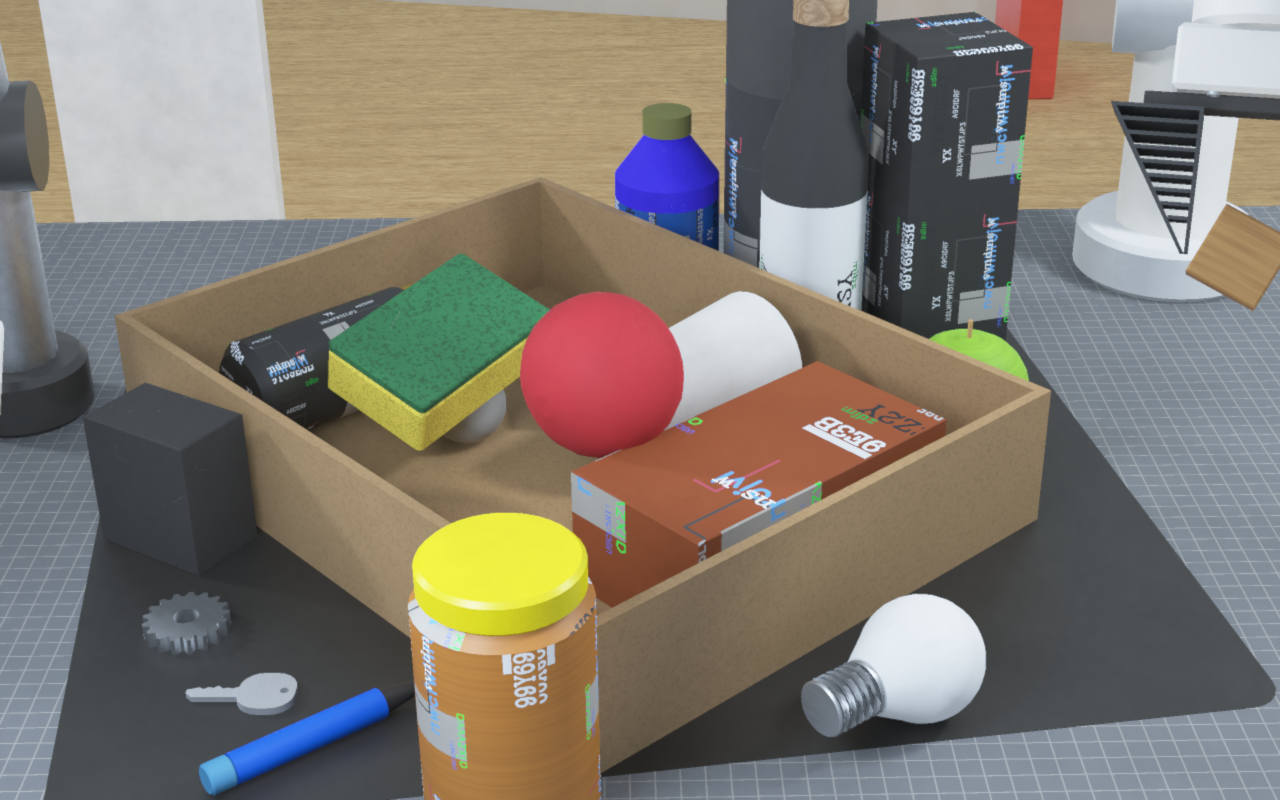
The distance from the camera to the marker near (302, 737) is 787mm.
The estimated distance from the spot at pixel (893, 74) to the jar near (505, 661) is 484mm.
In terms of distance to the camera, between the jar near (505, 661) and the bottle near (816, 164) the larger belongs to the bottle.
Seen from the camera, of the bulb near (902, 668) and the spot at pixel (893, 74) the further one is the spot at pixel (893, 74).
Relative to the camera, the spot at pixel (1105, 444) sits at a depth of 1026mm.
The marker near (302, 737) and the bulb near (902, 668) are 255mm apart.
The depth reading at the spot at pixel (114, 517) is 935mm.
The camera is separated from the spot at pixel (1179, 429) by 1040mm.
